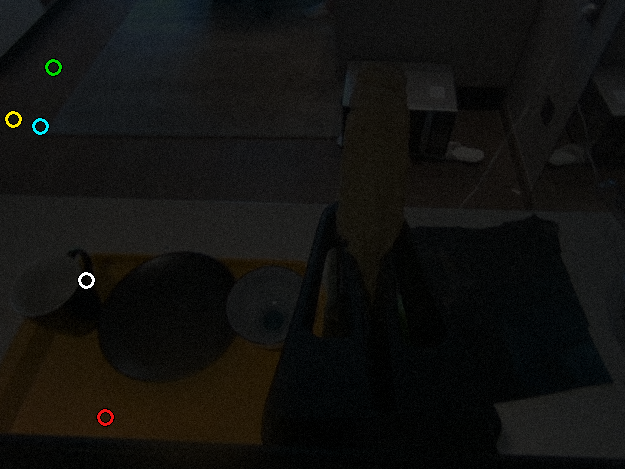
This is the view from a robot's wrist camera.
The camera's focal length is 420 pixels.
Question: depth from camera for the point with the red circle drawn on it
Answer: Approximately 0.53 meters.

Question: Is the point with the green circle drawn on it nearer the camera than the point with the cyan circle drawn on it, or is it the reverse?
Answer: The point with the cyan circle drawn on it.

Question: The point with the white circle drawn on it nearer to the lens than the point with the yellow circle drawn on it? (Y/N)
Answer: Y

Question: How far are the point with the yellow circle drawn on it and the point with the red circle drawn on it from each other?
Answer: 2.32 meters or so.

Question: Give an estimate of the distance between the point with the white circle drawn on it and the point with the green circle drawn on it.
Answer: approx 2.55 meters

